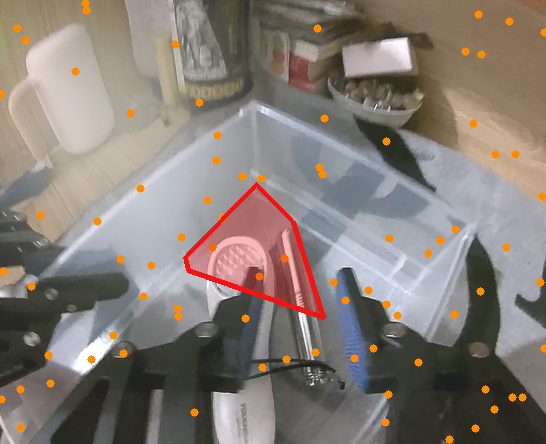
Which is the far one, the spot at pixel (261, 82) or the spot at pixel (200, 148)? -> spot at pixel (261, 82)
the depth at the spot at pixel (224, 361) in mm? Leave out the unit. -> 72
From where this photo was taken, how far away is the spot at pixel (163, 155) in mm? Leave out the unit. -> 263
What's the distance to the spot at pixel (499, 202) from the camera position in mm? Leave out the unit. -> 223
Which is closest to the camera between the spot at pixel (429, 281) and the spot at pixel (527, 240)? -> spot at pixel (429, 281)
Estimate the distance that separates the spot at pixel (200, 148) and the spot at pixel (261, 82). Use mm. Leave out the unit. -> 161
